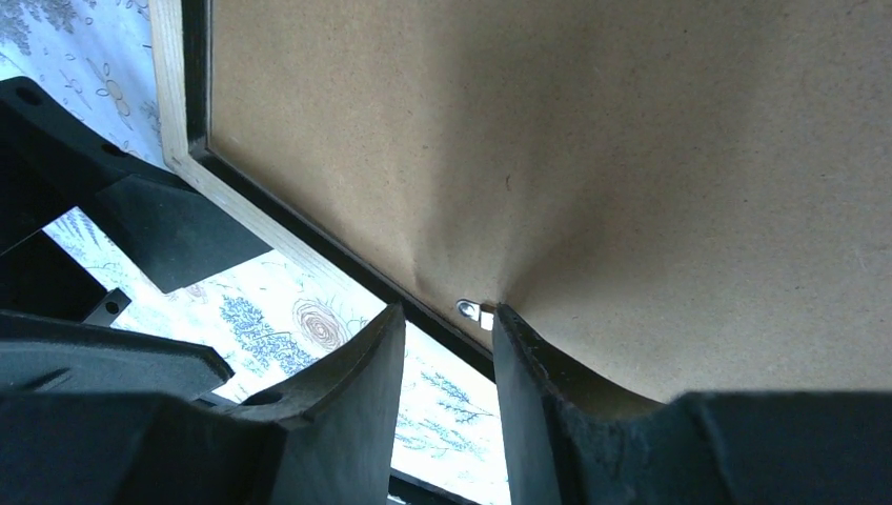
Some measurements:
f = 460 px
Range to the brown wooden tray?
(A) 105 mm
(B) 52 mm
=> A
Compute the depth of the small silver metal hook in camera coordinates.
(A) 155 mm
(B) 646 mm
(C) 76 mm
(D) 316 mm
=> A
